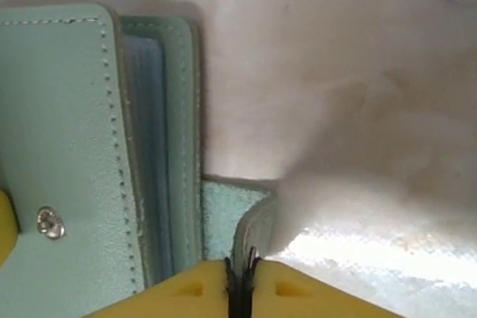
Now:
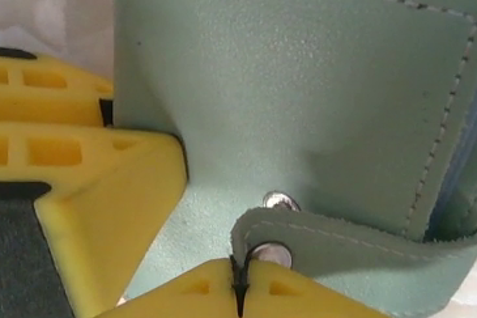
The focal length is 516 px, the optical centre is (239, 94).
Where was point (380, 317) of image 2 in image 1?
on the gripper
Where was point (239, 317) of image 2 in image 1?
on the gripper
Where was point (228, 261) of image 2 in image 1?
on the gripper
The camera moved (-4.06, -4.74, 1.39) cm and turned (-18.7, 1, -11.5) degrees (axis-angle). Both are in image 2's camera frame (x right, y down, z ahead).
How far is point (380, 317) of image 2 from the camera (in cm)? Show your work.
In image 1: it moves with the camera, so can't triangulate
Depth by eye ≈ 6.9 cm
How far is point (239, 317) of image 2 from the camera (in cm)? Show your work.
In image 1: it moves with the camera, so can't triangulate
Depth by eye ≈ 7.1 cm
